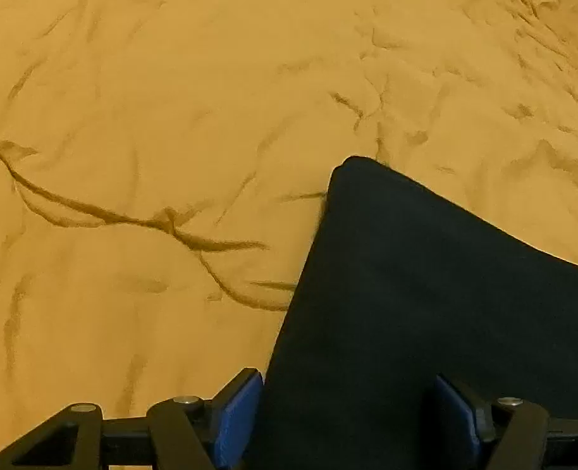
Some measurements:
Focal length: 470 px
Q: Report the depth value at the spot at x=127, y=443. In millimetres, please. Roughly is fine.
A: About 90 mm from the camera.
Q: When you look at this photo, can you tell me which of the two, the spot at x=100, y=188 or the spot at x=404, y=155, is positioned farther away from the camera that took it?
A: The spot at x=404, y=155.
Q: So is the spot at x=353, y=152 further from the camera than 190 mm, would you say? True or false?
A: True
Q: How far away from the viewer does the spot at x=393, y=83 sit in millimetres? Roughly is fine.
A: About 398 mm from the camera.
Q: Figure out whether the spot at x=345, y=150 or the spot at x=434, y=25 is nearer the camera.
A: That would be the spot at x=345, y=150.
